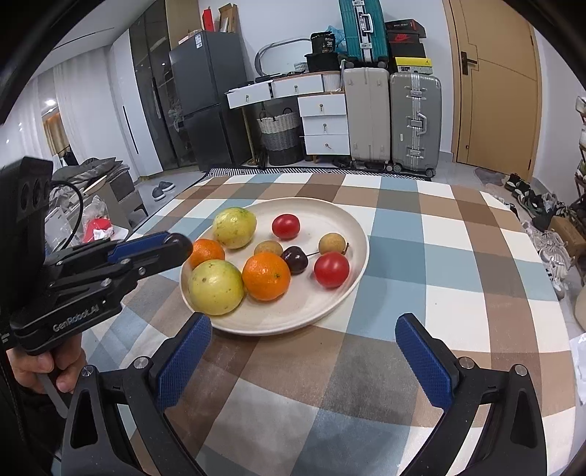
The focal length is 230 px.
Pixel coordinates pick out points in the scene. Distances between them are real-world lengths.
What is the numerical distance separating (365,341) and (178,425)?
0.17m

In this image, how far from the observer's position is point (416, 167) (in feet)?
4.38

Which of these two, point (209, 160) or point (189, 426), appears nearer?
point (189, 426)

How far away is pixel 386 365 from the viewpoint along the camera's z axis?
0.14 metres

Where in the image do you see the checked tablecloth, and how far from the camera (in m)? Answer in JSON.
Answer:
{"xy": [458, 263], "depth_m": 0.203}

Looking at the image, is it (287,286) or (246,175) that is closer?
(287,286)

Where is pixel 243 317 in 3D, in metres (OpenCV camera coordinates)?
(-0.054, 0.057, 0.189)

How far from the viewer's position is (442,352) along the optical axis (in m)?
0.07

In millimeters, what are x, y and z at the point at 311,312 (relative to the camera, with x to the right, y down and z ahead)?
(7, 49, 183)

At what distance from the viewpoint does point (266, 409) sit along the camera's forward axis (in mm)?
129

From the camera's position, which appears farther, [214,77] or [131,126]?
[131,126]

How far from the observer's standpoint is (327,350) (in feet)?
0.53

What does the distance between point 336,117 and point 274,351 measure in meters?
1.59

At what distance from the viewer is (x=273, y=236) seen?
271mm

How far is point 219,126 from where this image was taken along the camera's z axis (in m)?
1.67

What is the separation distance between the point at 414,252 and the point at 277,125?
1661 millimetres

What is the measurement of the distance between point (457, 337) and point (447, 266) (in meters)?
0.09

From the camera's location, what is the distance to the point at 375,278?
0.680ft
